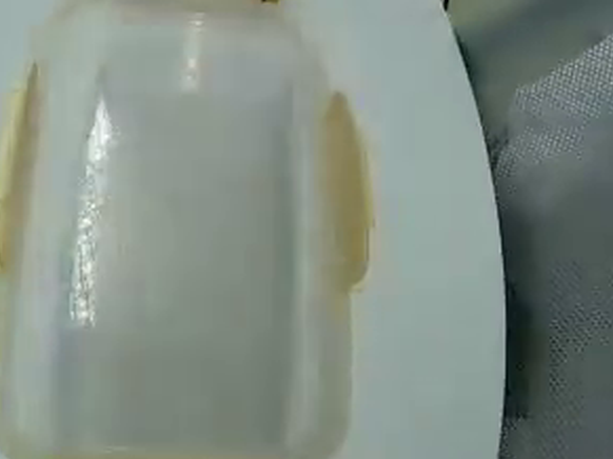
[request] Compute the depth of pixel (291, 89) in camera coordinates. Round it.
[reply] 24 centimetres
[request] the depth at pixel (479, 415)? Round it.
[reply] 24 centimetres
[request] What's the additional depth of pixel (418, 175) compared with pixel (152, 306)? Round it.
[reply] 10 centimetres
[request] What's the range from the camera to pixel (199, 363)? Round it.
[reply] 17 centimetres
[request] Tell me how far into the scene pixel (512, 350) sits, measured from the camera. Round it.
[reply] 28 centimetres
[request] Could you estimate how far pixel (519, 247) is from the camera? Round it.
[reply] 30 centimetres
